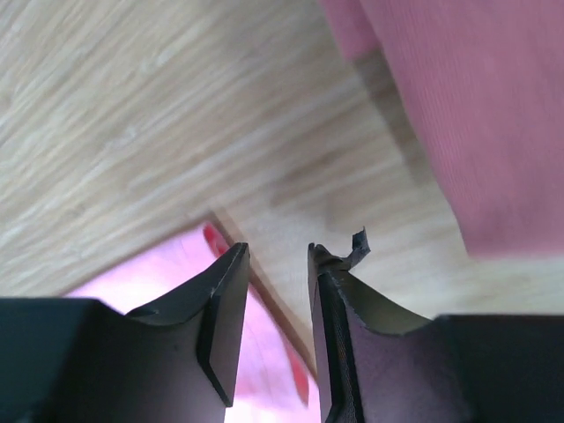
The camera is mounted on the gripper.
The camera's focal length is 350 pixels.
<question>which is nearer, the surface at (194, 40) or the surface at (313, 385)</question>
<answer>The surface at (194, 40).</answer>
<question>The surface at (194, 40) from the surface at (373, 61), distance? A rough figure will do. Write numbers in words.</question>
<answer>Seventy-four millimetres.</answer>
<question>For this photo, is the surface at (348, 37) or the surface at (353, 86) closer to the camera?</question>
<answer>The surface at (348, 37).</answer>
<question>What's the range from the camera to the surface at (268, 253)? A rough figure will do. Write numbers in words.</question>
<answer>One hundred seventy-seven millimetres.</answer>
<question>What depth would a depth sensor at the camera report for the surface at (549, 308)? A rough figure will do. Write numbers in words.</question>
<answer>One hundred forty-five millimetres.</answer>
<question>How far away does the surface at (373, 61) sit from the point where this was shot? A rough figure will do. Write numbers in words.</question>
<answer>One hundred twenty-seven millimetres.</answer>
<question>Please compute the straight-line distance between the surface at (353, 86) and the surface at (268, 253). A rough figure will do. Write numbers in words.</question>
<answer>Ninety millimetres.</answer>
